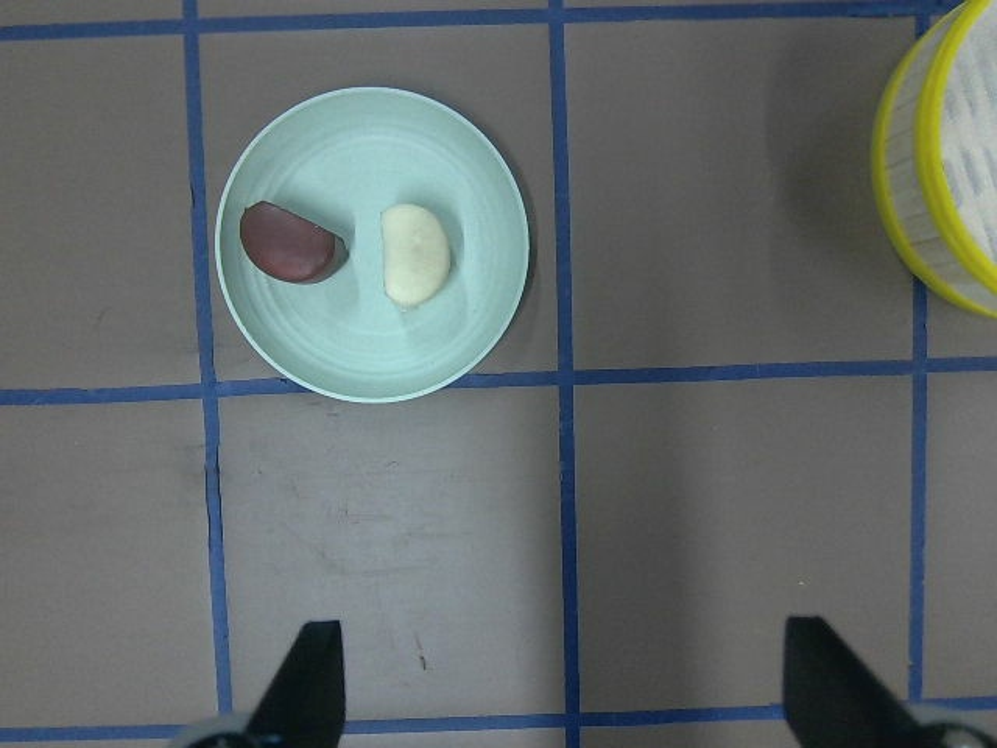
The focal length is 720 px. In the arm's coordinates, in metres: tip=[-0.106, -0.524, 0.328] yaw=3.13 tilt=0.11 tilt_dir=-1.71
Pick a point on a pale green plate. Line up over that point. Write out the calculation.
Pale green plate: at (354, 151)
Going straight down, the gripper lands at: (519, 457)
Error right in the image ≈ -0.105 m
Error up in the image ≈ 0.206 m
Image right, in the arm's axes = (cos(yaw), sin(yaw)) = (cos(3.13), sin(3.13)) = (-1.000, 0.012)
Image up, in the arm's axes = (-sin(yaw), cos(yaw)) = (-0.012, -1.000)
Move = error right × image right + error up × image up = -0.105 × (-1.000, 0.012) + 0.206 × (-0.012, -1.000) = (0.103, -0.207) m
New position = tip + move = (-0.106, -0.524) + (0.103, -0.207) = (-0.003, -0.731) m
Distance to move = √(0.103² + (-0.207)²) = 0.231 m
Lined up before the move (within 0.02 m)? 0.231 ≥ 0.02, so no
